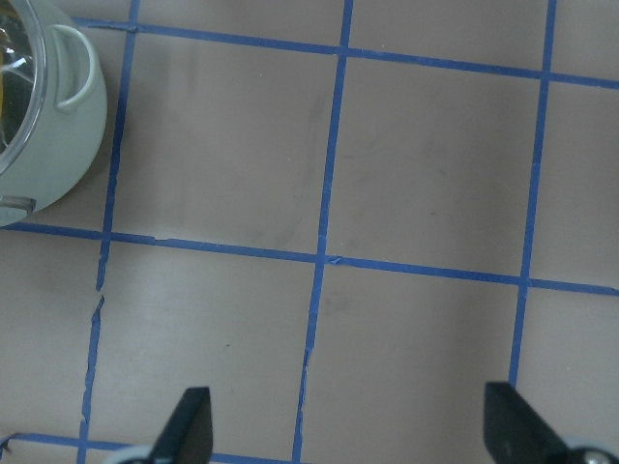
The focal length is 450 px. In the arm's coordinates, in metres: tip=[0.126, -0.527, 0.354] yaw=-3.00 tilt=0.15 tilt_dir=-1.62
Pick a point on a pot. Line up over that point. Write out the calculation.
Pot: pixel (52, 87)
Spot straight below the gripper: (316, 298)
Offset right in the image ≈ -0.225 m
Offset up in the image ≈ 0.198 m
Image right, in the arm's axes = (cos(yaw), sin(yaw)) = (cos(-3.00), sin(-3.00)) = (-0.990, -0.141)
Image up, in the arm's axes = (-sin(yaw), cos(yaw)) = (0.141, -0.990)
Move = offset right × image right + offset up × image up = -0.225 × (-0.990, -0.141) + 0.198 × (0.141, -0.990) = (0.251, -0.164) m
Target = tip + move = (0.126, -0.527) + (0.251, -0.164) = (0.377, -0.691) m
Length of the move = √(0.251² + (-0.164)²) = 0.300 m
Lined up to begin with (within 0.02 m)? 0.300 ≥ 0.02, so no
